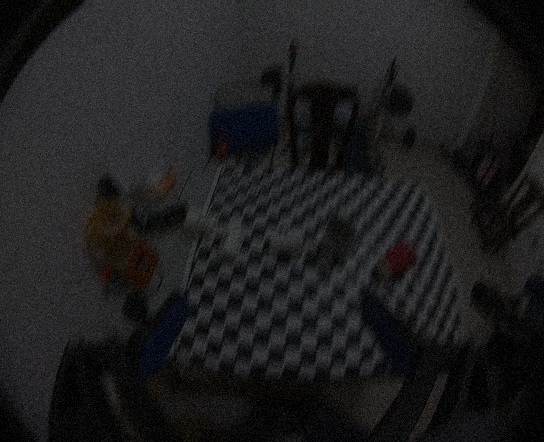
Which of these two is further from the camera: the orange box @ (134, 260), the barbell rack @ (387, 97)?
Looks like the barbell rack.
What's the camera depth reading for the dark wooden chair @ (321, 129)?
The depth is 110.7 cm.
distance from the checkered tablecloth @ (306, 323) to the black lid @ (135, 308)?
It comes to 48.9 cm.
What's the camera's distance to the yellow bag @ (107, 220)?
Close to 46.3 cm.
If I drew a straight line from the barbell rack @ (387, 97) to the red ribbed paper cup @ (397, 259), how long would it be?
Approximately 192.7 cm.
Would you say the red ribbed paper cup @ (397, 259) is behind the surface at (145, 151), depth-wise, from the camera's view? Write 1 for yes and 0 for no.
0
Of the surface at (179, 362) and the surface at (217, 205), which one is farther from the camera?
It's the surface at (217, 205).
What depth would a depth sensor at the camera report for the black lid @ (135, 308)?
Depth: 49.2 cm.
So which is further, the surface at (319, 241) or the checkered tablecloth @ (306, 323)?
The more distant is the surface at (319, 241).
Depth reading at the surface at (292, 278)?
Somewhere near 56.5 cm.
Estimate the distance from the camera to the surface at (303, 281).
Its depth is about 56.0 cm.
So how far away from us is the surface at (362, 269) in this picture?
Approximately 57.3 cm.
